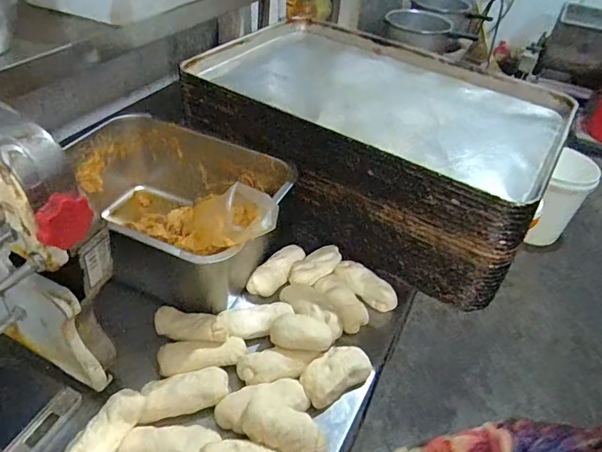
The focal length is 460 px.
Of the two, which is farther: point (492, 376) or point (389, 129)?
point (492, 376)

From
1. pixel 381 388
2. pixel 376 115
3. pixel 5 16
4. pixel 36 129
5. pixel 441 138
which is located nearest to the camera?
pixel 36 129

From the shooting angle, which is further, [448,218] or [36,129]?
[448,218]

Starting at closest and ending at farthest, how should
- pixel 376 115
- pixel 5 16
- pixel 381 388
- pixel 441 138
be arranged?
pixel 5 16, pixel 441 138, pixel 376 115, pixel 381 388

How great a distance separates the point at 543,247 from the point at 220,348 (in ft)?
6.54

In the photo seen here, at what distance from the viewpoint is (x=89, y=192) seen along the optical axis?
0.78 metres

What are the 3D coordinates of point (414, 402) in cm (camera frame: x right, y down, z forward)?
(36.0, 56.1, 148.7)

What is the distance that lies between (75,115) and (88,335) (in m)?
0.69

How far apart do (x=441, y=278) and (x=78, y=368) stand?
0.51m

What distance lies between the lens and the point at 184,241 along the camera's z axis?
56.8 centimetres

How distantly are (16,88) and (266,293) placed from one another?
66.4cm

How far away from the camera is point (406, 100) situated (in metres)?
0.85

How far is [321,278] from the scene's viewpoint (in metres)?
0.72

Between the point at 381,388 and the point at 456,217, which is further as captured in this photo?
the point at 381,388

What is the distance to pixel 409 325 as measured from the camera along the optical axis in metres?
1.70

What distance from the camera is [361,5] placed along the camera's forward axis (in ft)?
7.53

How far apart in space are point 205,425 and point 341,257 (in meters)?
0.34

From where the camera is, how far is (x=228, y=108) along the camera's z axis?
75.7 cm

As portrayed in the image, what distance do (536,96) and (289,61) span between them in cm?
47.7

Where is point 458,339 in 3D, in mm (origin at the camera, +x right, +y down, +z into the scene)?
(568, 409, 1690)

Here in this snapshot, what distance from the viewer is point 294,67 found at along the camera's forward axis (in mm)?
919

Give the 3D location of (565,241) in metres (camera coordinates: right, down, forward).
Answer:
(1.204, 0.071, 2.143)

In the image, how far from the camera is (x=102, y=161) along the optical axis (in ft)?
2.61
